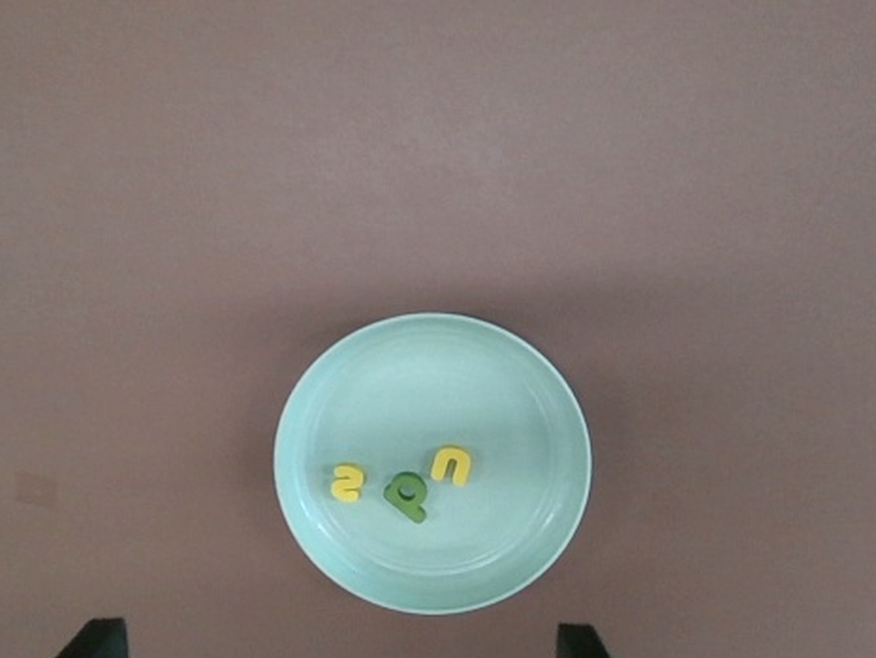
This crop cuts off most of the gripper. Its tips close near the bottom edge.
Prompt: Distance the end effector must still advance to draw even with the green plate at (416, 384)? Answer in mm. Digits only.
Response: 309

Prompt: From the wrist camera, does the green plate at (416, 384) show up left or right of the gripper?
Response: right

